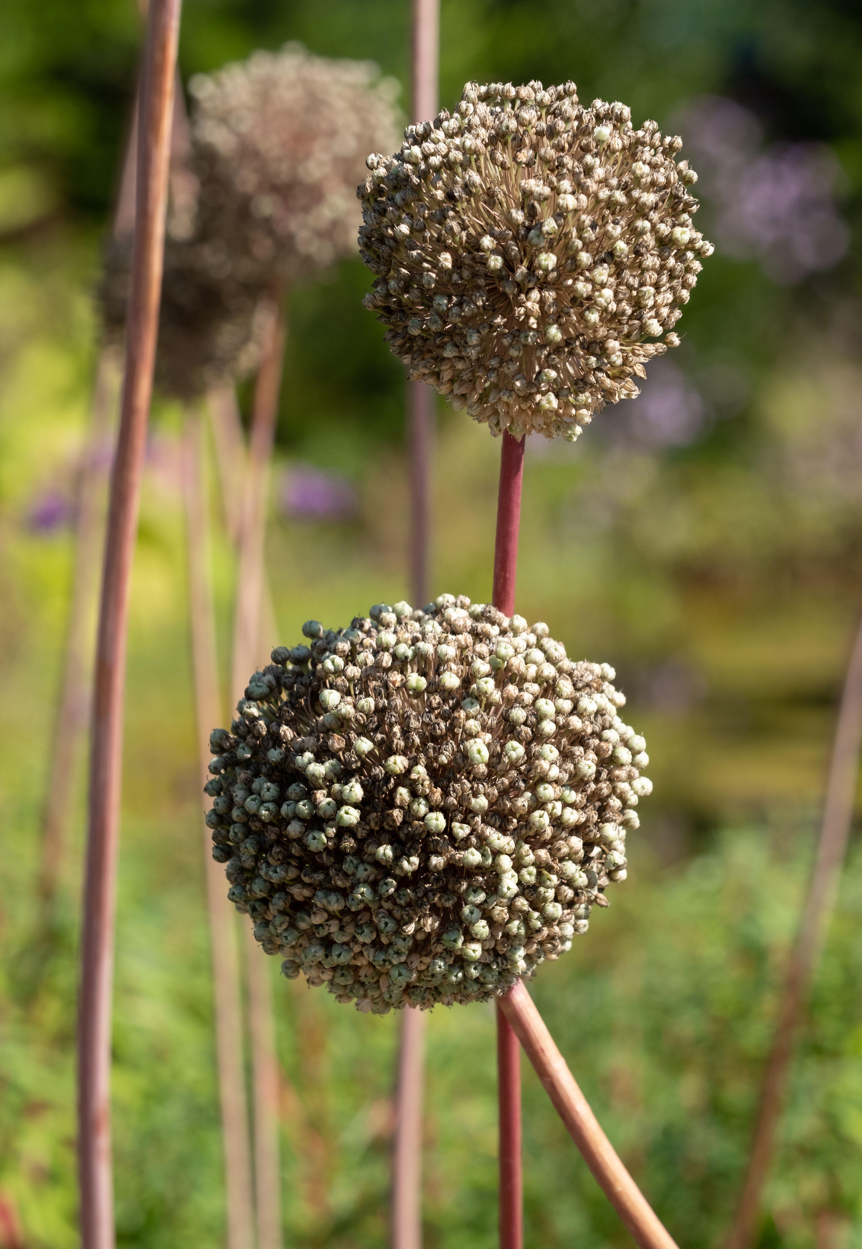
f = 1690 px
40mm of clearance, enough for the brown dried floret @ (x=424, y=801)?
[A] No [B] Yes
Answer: A
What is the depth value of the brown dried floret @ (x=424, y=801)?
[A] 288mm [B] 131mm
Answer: A
